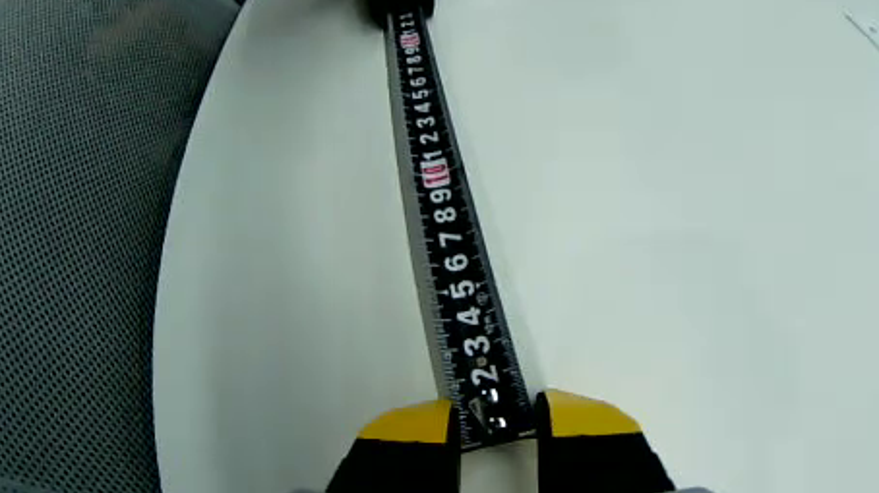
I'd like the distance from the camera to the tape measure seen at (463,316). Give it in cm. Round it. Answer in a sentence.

The camera sees the tape measure seen at (463,316) at a depth of 13 cm.

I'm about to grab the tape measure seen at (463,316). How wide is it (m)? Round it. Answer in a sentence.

From the image, the width of the tape measure seen at (463,316) is estimated at 0.03 m.

